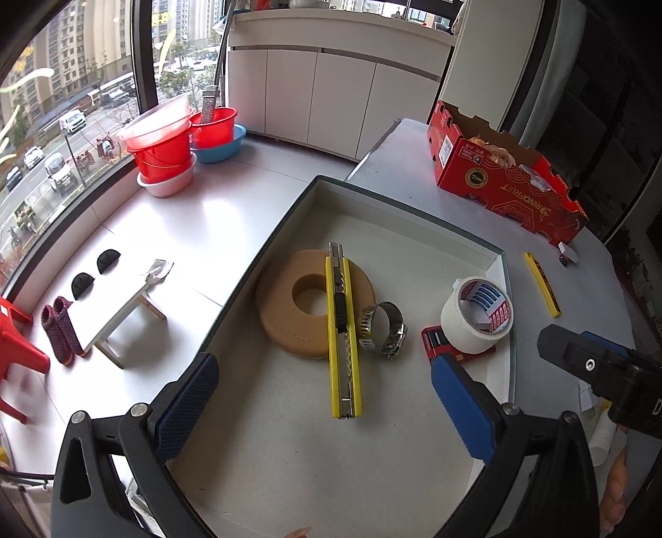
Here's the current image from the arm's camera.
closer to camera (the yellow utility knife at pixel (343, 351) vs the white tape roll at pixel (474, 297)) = yellow utility knife
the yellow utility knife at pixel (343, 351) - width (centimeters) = 1.7
